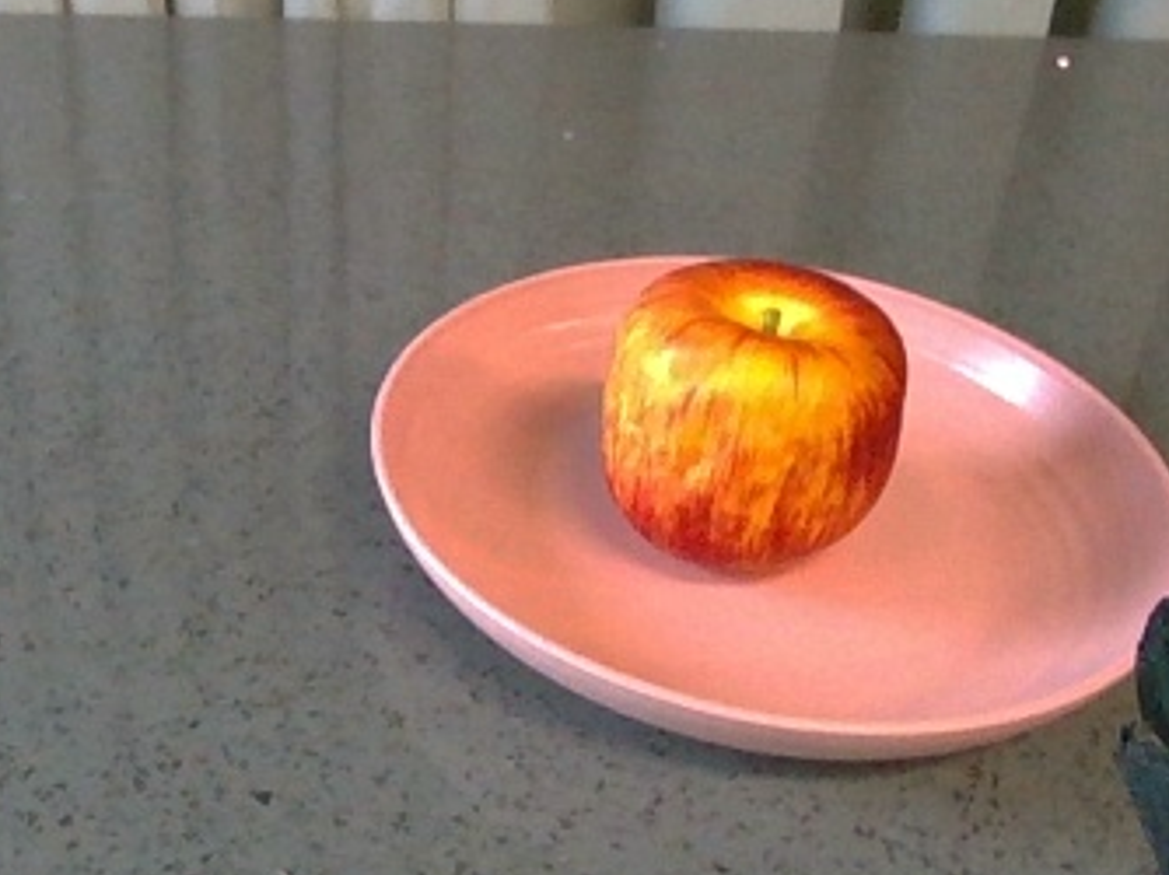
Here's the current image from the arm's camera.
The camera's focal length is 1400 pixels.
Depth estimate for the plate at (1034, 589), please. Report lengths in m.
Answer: About 0.330 metres from the camera.
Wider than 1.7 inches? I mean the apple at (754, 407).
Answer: yes
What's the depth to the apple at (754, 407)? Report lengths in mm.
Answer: Maybe 298 millimetres.
